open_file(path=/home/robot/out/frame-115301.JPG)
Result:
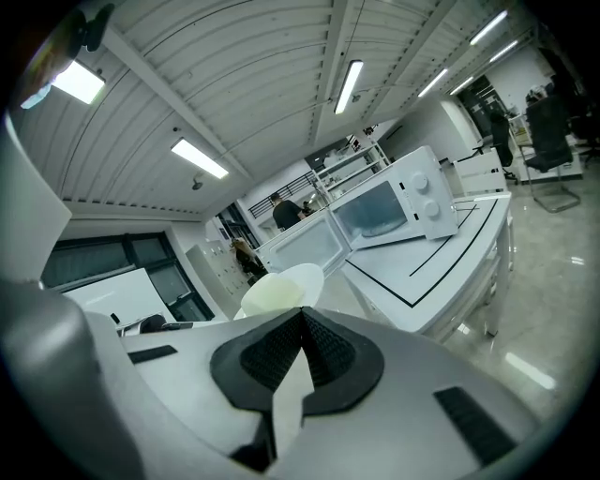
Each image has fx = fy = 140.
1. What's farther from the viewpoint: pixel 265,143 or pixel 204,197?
pixel 204,197
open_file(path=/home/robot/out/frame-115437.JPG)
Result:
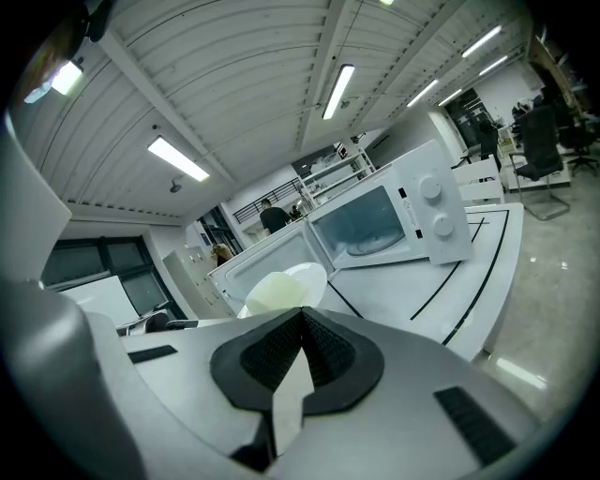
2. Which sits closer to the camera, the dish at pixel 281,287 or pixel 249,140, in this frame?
dish at pixel 281,287
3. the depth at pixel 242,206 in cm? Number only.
391
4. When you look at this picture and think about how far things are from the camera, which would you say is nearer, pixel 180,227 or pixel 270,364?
pixel 270,364
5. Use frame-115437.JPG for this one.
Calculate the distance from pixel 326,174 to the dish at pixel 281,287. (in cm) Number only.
358
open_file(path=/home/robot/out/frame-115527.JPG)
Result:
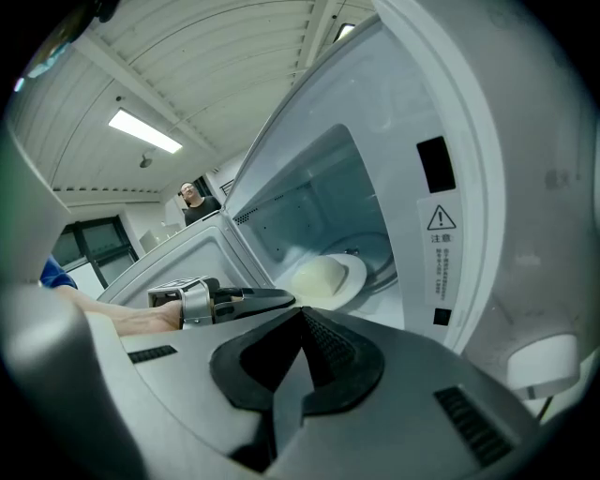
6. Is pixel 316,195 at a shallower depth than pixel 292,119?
no
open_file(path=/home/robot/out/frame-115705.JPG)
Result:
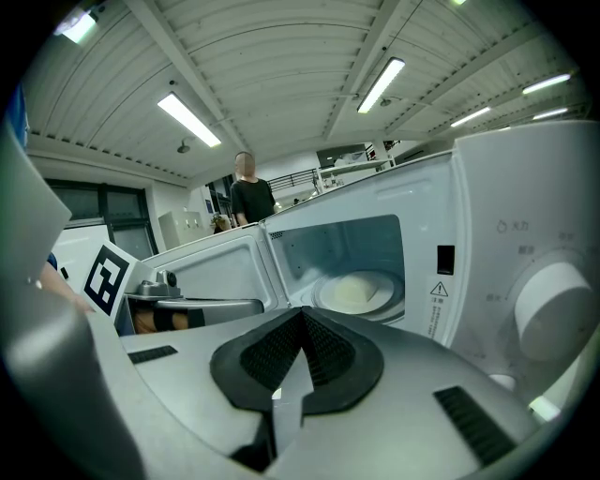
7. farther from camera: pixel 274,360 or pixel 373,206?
pixel 373,206
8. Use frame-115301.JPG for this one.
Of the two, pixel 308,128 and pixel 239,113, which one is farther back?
pixel 308,128
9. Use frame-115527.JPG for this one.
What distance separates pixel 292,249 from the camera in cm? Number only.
38
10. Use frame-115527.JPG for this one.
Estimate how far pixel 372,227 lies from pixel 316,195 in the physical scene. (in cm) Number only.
19
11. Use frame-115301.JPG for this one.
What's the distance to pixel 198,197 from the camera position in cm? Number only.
280
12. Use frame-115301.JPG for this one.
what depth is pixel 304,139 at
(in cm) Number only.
309
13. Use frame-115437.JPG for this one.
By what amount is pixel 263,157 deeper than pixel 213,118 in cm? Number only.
163
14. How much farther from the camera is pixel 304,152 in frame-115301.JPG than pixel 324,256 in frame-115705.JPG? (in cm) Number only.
289
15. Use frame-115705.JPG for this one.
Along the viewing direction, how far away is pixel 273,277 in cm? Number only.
34
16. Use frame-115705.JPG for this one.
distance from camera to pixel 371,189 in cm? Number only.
10
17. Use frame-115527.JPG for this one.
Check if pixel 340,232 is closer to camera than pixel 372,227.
no
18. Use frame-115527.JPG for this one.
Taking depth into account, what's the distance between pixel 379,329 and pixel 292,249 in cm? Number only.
32
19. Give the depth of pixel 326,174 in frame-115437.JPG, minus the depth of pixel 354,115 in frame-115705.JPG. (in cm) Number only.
112
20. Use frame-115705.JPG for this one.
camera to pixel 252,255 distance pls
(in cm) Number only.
31
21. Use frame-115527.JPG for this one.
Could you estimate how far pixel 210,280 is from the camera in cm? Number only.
16
